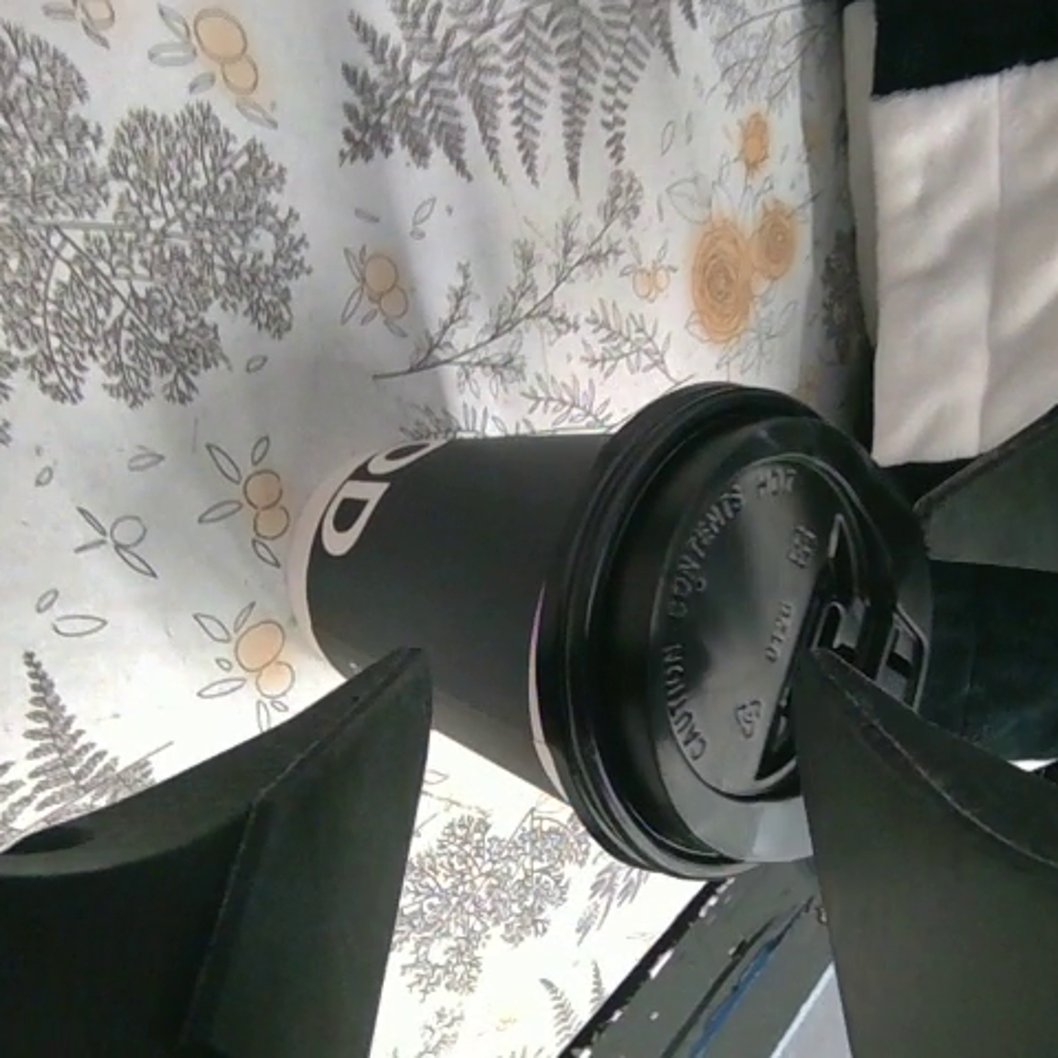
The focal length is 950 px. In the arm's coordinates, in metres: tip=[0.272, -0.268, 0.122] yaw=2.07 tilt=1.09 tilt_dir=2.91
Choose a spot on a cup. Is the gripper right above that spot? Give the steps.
Cup: at (620, 571)
Going straight down, the gripper lands at: (614, 658)
Error right in the image ≈ 0.001 m
Error up in the image ≈ 0.014 m
Image right, in the arm's axes = (cos(yaw), sin(yaw)) = (cos(2.07), sin(2.07)) = (-0.479, 0.878)
Image up, in the arm's axes = (-sin(yaw), cos(yaw)) = (-0.878, -0.479)
Move = error right × image right + error up × image up = 0.001 × (-0.479, 0.878) + 0.014 × (-0.878, -0.479) = (-0.013, -0.006) m
Target = tip + move = (0.272, -0.268) + (-0.013, -0.006) = (0.259, -0.274) m
Distance to move = √((-0.013)² + (-0.006)²) = 0.014 m
Lined up (within 0.02 m)? 0.014 < 0.02, so yes
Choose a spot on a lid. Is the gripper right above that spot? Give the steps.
Lid: at (743, 545)
Going straight down, the gripper lands at: (614, 658)
Error right in the image ≈ 0.022 m
Error up in the image ≈ 0.017 m
Image right, in the arm's axes = (cos(yaw), sin(yaw)) = (cos(2.07), sin(2.07)) = (-0.479, 0.878)
Image up, in the arm's axes = (-sin(yaw), cos(yaw)) = (-0.878, -0.479)
Move = error right × image right + error up × image up = 0.022 × (-0.479, 0.878) + 0.017 × (-0.878, -0.479) = (-0.025, 0.011) m
Target = tip + move = (0.272, -0.268) + (-0.025, 0.011) = (0.247, -0.257) m
Distance to move = √((-0.025)² + 0.011²) = 0.027 m
Lined up (within 0.02 m)? 0.027 ≥ 0.02, so no
